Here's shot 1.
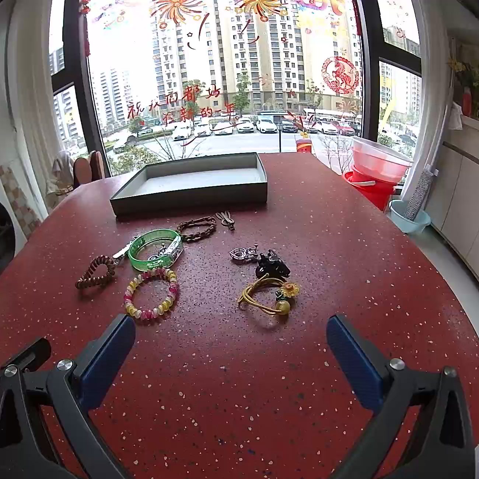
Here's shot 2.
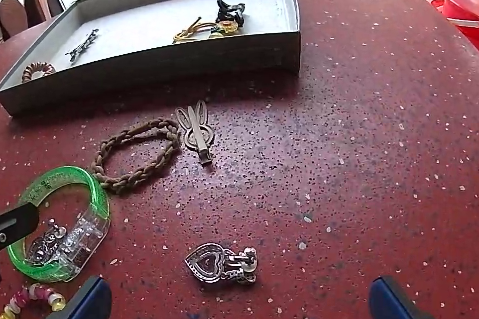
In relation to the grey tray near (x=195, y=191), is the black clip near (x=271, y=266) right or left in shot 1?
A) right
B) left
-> A)
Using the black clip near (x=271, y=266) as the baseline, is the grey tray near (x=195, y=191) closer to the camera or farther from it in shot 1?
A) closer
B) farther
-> B)
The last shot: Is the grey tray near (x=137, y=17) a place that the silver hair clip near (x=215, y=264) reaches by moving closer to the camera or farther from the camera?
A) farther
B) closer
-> A)
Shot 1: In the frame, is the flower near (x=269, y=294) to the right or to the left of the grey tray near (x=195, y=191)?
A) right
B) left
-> A)
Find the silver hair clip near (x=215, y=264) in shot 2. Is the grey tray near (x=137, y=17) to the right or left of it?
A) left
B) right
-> A)
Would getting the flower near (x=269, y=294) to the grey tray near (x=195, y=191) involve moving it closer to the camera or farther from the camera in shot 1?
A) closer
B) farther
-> B)
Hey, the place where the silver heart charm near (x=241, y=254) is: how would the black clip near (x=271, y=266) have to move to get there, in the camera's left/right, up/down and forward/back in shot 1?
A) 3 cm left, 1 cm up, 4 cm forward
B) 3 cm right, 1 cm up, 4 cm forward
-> A)
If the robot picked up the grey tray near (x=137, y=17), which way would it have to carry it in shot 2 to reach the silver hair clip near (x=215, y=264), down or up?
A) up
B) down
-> B)
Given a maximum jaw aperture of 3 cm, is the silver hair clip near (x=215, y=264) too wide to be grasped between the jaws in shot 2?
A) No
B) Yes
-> A)
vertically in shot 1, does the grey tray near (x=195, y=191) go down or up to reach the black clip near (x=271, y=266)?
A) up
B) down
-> B)
